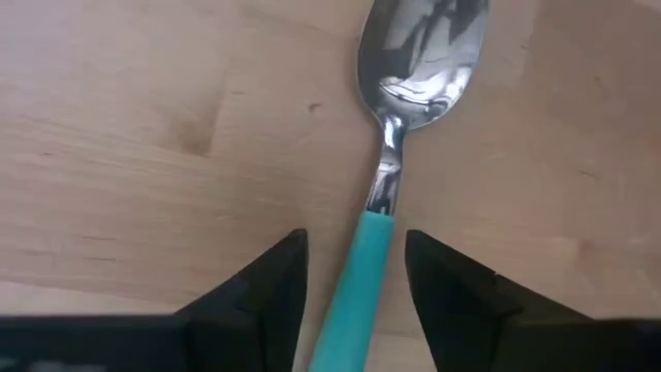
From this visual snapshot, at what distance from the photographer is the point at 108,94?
102 millimetres

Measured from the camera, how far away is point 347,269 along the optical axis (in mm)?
101

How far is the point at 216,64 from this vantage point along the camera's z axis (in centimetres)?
10.6

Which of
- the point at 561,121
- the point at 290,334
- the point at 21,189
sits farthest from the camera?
the point at 561,121

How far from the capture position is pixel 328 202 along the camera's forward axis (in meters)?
0.113

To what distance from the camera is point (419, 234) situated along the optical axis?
93 mm

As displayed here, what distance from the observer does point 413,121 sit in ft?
0.336

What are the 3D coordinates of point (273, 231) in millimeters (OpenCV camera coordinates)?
(-20, 16, 111)

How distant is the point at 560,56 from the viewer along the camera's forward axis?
4.81 inches

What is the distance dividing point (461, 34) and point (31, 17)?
0.128m

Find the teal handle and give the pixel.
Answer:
(364, 259)

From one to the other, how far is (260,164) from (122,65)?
0.052 metres

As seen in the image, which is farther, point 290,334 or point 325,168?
point 325,168

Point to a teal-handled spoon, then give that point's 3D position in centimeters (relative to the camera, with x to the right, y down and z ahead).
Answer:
(384, 196), at (1.7, 0.4, 10.6)

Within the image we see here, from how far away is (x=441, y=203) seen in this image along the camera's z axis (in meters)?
0.119

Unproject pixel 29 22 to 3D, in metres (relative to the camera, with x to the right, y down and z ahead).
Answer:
(-0.090, -0.048, 0.098)

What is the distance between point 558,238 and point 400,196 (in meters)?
0.066

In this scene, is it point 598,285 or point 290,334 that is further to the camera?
point 598,285

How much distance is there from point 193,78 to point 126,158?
1.30 inches
